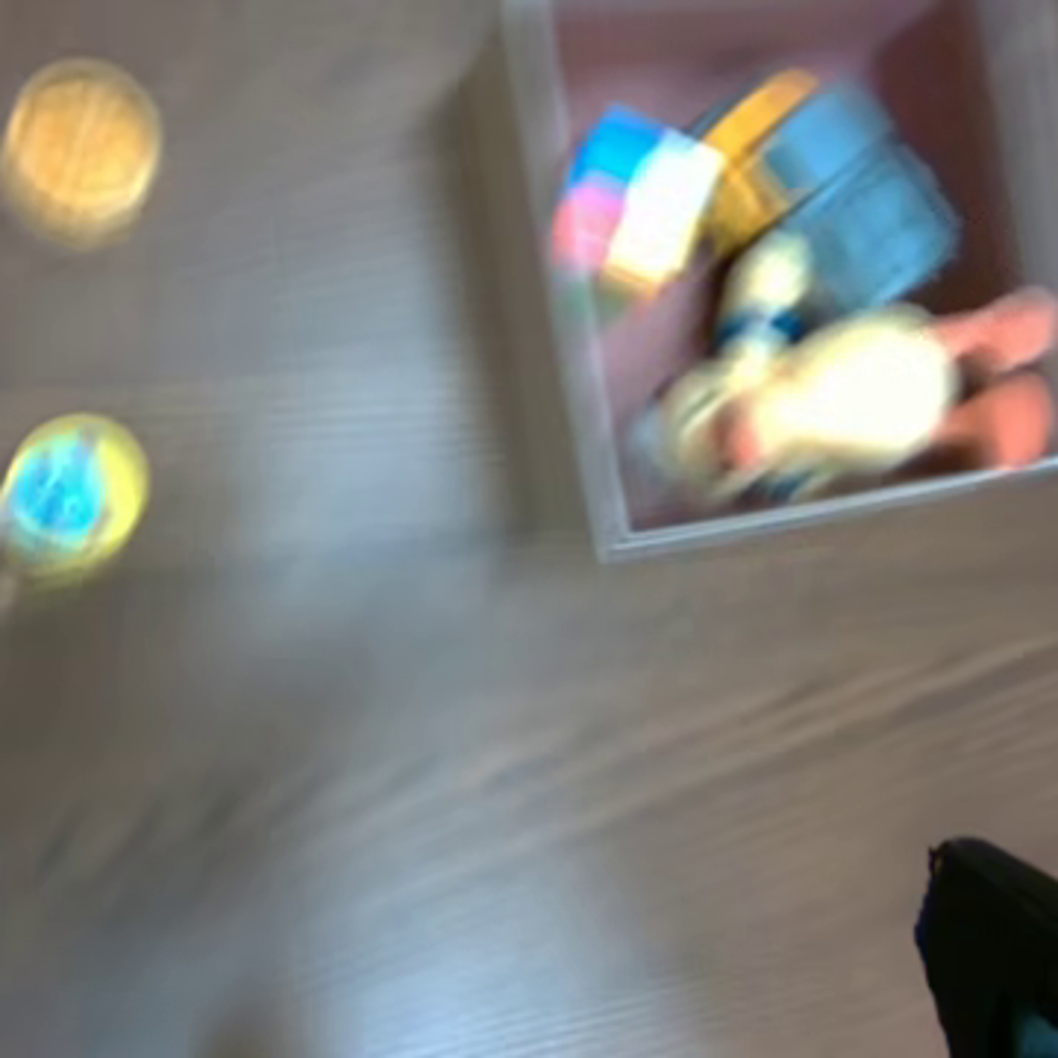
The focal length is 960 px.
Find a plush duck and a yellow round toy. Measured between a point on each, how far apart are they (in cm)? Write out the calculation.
Plush duck: pixel (800, 412), depth ≈ 35.7 cm
Yellow round toy: pixel (77, 489), depth ≈ 34.1 cm
Offset across the image ≈ 26.6 cm
Depth offset = 35.7 − 34.1 = 1.6 cm
Distance = √(offset across the image² + depth offset²) = √(26.6² + 1.6²) = 26.6 cm
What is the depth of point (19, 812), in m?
0.356
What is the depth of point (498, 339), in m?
0.391
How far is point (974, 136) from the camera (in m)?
0.375
